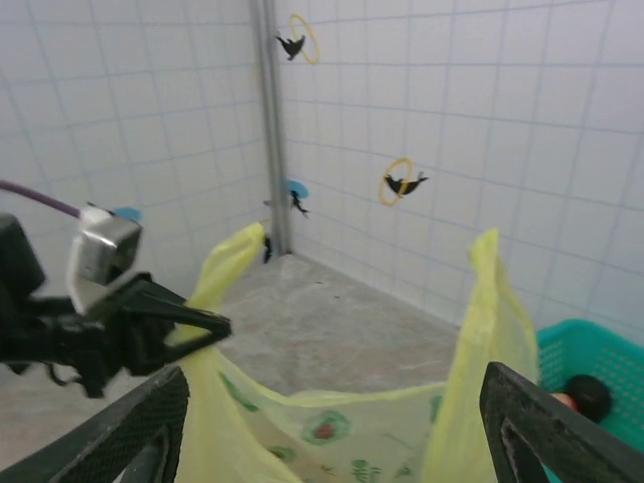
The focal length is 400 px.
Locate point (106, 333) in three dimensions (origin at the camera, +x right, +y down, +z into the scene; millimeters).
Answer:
(-159, 66, 282)

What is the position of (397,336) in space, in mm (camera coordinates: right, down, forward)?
(130, 170, 708)

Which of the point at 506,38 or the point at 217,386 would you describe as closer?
the point at 217,386

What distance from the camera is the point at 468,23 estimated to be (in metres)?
0.56

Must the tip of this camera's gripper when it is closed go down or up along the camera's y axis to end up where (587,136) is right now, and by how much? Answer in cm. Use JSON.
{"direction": "up", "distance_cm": 17.1}

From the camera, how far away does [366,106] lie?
0.73m

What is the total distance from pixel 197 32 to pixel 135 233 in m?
0.60

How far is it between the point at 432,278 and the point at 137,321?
22.58 inches

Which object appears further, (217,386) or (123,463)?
(217,386)

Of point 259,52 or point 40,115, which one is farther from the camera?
point 259,52

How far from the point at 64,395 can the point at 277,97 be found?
698 mm

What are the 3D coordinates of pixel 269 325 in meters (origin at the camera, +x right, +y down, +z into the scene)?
(-0.108, 0.159, 0.752)

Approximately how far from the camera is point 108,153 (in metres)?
0.70

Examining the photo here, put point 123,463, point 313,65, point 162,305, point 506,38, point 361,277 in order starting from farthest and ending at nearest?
point 361,277
point 313,65
point 506,38
point 162,305
point 123,463

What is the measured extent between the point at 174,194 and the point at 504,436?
81.9cm

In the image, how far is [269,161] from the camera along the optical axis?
94.5 cm

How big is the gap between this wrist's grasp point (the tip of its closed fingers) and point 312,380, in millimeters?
557

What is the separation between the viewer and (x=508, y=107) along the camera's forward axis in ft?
1.83

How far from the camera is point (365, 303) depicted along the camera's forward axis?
80.3 centimetres

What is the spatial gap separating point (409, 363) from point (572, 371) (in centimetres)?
23.5

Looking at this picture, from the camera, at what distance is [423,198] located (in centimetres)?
71.3

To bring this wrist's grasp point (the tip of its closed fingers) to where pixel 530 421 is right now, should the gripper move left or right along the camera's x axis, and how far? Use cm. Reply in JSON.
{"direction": "right", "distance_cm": 3.6}

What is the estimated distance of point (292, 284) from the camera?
0.88 metres

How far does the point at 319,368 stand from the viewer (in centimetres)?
64.5

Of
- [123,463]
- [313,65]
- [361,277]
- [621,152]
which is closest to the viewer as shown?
[123,463]

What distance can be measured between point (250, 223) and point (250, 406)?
2.217ft

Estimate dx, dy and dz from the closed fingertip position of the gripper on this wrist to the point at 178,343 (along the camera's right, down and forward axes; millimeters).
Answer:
(-125, 50, 232)
